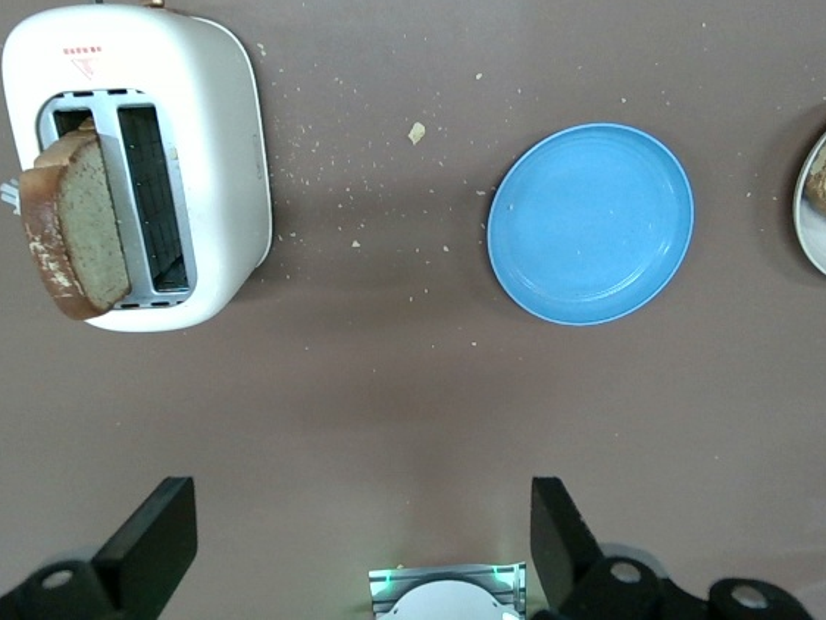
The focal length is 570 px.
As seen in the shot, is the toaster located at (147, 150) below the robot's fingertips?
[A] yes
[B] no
[B]

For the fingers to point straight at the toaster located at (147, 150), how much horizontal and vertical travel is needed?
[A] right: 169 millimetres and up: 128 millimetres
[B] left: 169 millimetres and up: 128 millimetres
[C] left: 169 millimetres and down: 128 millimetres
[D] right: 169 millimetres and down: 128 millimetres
[B]

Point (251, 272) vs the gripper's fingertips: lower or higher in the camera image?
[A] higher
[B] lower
[A]

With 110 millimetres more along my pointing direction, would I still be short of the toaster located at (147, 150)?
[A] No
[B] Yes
[B]

